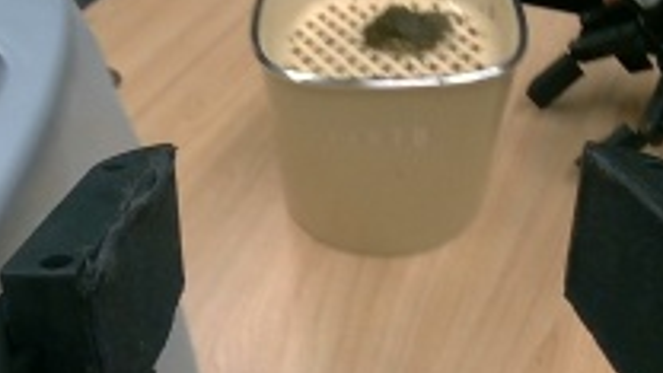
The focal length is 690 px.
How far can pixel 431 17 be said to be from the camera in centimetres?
39.7

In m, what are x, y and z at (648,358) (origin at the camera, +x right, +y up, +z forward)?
(0.040, -0.022, 0.087)

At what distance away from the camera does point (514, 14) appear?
0.368 m

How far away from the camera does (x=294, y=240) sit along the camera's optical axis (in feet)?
1.419

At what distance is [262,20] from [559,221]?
0.220 meters

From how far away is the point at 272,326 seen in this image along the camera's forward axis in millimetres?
385

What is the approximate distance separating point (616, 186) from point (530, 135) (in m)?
0.419

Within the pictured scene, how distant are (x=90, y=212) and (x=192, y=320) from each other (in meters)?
0.319

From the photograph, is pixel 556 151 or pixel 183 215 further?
pixel 556 151

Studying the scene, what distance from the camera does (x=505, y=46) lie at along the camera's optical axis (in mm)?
371

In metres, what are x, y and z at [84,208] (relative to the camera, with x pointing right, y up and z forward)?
(-0.031, -0.003, 0.086)

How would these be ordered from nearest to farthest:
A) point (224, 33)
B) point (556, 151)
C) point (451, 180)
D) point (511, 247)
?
1. point (451, 180)
2. point (511, 247)
3. point (556, 151)
4. point (224, 33)

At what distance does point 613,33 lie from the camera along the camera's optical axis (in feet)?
1.562

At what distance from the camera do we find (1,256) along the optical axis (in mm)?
115

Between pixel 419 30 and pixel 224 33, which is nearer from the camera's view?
pixel 419 30

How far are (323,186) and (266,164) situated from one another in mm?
105

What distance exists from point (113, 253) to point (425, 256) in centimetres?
35.2

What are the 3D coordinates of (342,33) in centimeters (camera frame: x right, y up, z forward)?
(0.7, 9.0, 41.2)

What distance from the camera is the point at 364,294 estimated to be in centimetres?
39.9

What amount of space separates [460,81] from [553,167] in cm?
17.4

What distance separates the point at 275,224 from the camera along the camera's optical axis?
0.442 metres

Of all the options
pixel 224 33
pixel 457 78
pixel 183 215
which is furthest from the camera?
pixel 224 33

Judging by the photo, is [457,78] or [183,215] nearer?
[457,78]
